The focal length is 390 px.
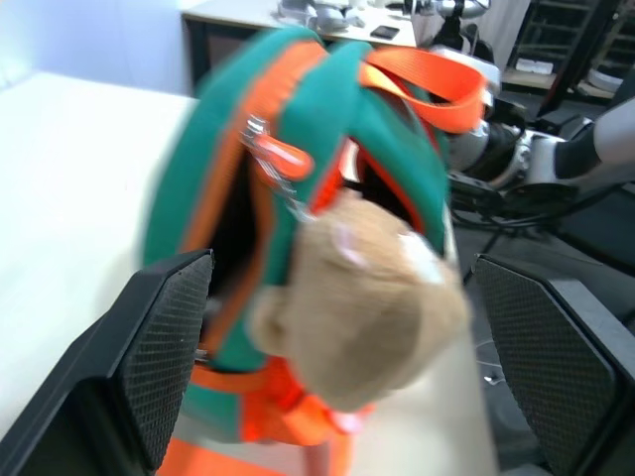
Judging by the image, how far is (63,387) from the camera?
56 millimetres

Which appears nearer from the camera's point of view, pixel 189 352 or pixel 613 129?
pixel 189 352

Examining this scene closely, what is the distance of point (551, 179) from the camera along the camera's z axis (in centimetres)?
36.2

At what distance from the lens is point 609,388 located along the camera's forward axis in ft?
0.194

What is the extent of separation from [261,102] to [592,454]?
0.476 feet

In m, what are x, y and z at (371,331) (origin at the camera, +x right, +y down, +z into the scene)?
(0.016, 0.028, 0.119)

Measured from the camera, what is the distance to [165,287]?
0.245 feet

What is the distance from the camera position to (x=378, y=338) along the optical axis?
11.8 centimetres

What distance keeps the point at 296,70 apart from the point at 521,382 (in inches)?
5.73

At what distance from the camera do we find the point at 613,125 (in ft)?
1.062

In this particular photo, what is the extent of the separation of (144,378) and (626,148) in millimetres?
392

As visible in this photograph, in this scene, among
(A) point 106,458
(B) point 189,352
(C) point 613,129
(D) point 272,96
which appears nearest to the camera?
(A) point 106,458

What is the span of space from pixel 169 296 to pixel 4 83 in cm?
88.7

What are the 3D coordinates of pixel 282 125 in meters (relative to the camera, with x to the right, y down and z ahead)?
(-0.014, -0.045, 0.153)

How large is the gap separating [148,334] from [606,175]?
0.401 meters

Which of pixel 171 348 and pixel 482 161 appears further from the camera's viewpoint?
pixel 482 161

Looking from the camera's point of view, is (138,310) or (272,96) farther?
(272,96)

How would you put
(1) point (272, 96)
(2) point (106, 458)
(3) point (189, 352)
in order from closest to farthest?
(2) point (106, 458) → (3) point (189, 352) → (1) point (272, 96)

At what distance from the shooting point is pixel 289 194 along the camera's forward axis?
0.494ft

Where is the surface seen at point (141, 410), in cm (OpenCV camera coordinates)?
(-2.9, 2.8, 6.4)

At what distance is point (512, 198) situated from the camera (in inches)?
15.13

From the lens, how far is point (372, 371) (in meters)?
0.122
